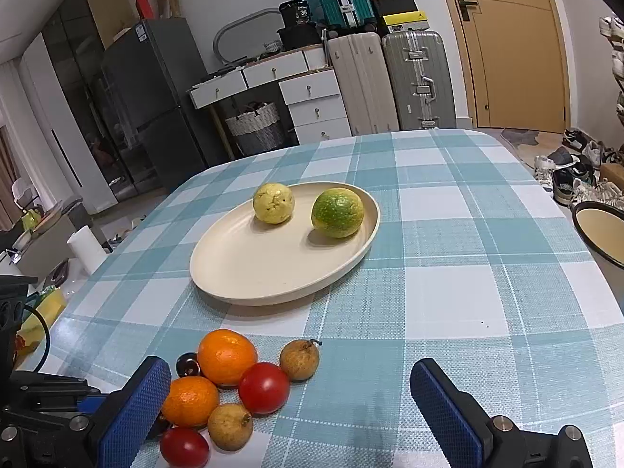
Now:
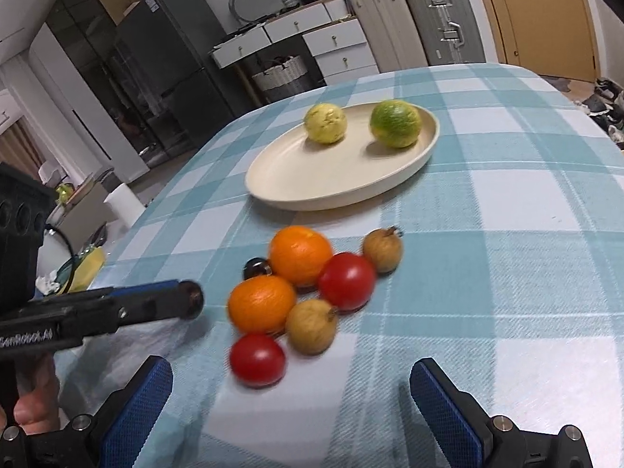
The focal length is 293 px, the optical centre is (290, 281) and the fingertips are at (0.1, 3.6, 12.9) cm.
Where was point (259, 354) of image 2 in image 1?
[186, 446]
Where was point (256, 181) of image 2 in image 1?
[199, 265]
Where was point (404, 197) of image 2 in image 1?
[334, 296]
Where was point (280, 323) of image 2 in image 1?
[204, 420]
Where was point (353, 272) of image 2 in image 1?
[268, 383]
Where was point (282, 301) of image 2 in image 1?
[206, 402]
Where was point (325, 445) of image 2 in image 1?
out of view
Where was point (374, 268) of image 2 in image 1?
[289, 378]
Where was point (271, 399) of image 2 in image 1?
out of view
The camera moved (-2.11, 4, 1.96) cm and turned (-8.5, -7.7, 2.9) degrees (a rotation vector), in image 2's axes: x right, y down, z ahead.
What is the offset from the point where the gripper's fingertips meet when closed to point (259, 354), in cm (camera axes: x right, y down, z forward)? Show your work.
Match in image 1: (186, 446)
Lens distortion: too large to triangulate
Estimated depth ≈ 14.1 cm
Right of the camera = (x − centre x) × depth ÷ focal length = (259 − 290) × 14.1 ÷ 293 = -1.5 cm
Down from the camera = (y − centre y) × depth ÷ focal length = (354 − 281) × 14.1 ÷ 293 = 3.5 cm
From the fingertips = (right, down, depth) − fingertips = (-1.5, 3.5, 14.1) − (0.1, 3.6, 12.9) = (-1.6, -0.1, 1.2) cm
Would the fingertips close on that exact spot? maybe
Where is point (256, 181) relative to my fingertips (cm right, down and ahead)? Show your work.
Match in image 1: (199, 265)
Lens distortion: too large to triangulate
Estimated depth ≈ 28.2 cm
Right of the camera ≈ -3.5 cm
Down from the camera ≈ -10.0 cm
From the fingertips = (right, down, depth) − fingertips = (-3.5, -10.0, 28.2) − (0.1, 3.6, 12.9) = (-3.6, -13.6, 15.3) cm
Would the fingertips close on that exact spot? no
